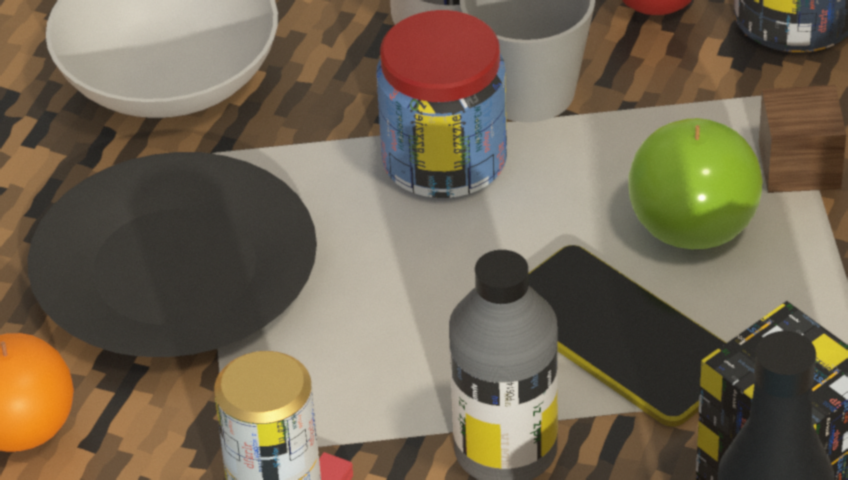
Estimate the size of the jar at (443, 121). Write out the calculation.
True size ≈ 12.0 cm
Endpoints: (436, 10), (448, 197)
Apparent size = √((448 - 436)² + (197 - 10)²) = 187 px
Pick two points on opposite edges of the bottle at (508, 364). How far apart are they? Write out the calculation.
True size ≈ 6.1 cm
Endpoints: (450, 364), (557, 364)
Apparent size = 557 - 450 = 107 px
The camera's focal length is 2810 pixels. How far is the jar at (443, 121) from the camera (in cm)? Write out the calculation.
Depth = focal length · true size / apparent size = 2810 · 12.0 / 187 = 180.3 cm
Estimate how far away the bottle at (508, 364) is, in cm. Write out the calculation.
Depth = focal length · true size / apparent size = 2810 · 6.1 / 107 = 160.2 cm
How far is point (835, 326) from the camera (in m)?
1.72
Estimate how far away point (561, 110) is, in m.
1.87
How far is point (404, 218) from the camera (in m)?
1.80
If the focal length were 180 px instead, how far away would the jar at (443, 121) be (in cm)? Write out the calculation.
Depth = focal length · true size / apparent size = 180 · 12.0 / 187 = 11.6 cm
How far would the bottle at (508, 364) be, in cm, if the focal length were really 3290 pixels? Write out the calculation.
Depth = focal length · true size / apparent size = 3290 · 6.1 / 107 = 187.6 cm
